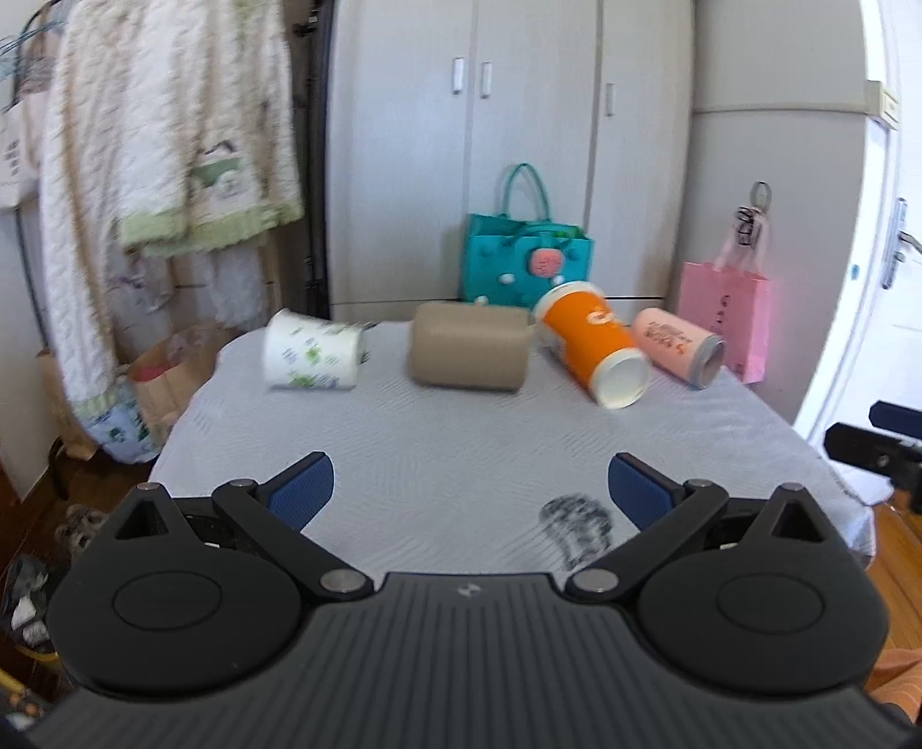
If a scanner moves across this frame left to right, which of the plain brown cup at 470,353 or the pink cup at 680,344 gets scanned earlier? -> the plain brown cup
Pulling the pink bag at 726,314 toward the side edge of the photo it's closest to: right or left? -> right
